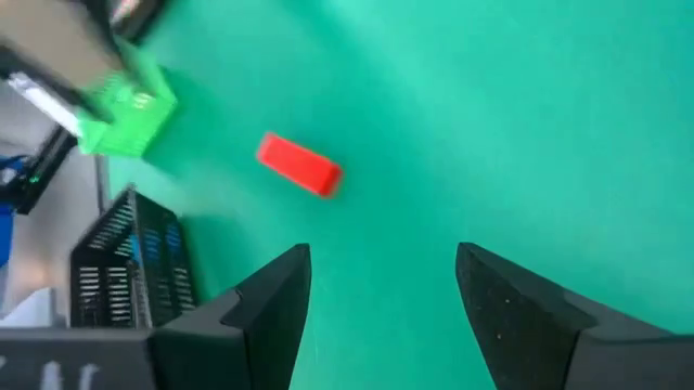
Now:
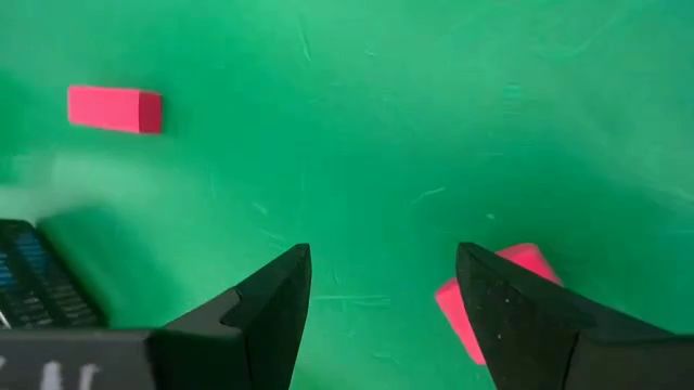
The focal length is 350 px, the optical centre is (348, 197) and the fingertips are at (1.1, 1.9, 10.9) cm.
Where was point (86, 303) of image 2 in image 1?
[190, 289]
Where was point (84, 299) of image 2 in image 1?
[190, 285]
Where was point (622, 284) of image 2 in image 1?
out of view
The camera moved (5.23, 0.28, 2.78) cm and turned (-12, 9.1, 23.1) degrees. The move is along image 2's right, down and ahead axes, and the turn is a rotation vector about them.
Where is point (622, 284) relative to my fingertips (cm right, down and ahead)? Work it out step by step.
In image 1: out of view, so can't triangulate
Depth ≈ 11.7 cm
Right of the camera = (x − centre x) × depth / focal length = (622 − 348) × 11.7 / 350 = 9.2 cm
Down from the camera = (y − centre y) × depth / focal length = (284 − 197) × 11.7 / 350 = 2.9 cm
From the fingertips = (right, down, depth) − fingertips = (9.2, 2.9, 11.7) − (1.1, 1.9, 10.9) = (8.1, 1.0, 0.8) cm
Would the fingertips close on that exact spot? no
